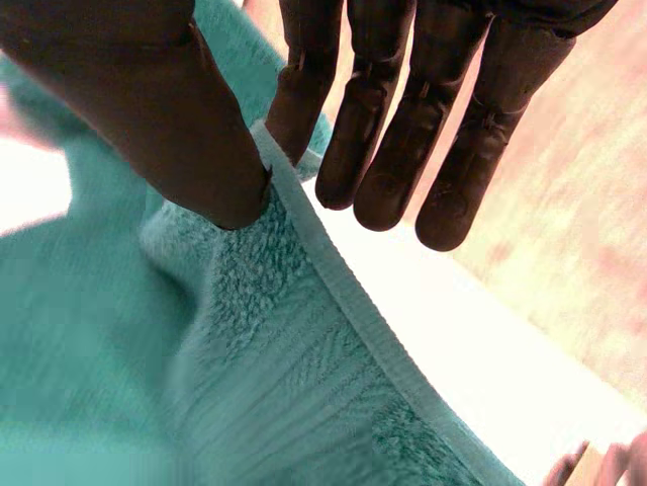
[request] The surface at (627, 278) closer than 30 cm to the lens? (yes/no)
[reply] no
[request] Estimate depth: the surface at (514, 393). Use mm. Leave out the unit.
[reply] 460
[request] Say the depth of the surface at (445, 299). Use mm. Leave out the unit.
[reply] 585
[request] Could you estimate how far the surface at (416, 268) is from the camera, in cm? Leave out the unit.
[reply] 62.7
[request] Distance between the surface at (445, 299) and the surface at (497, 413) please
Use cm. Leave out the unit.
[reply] 19.5
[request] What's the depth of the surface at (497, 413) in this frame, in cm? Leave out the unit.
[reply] 41.5
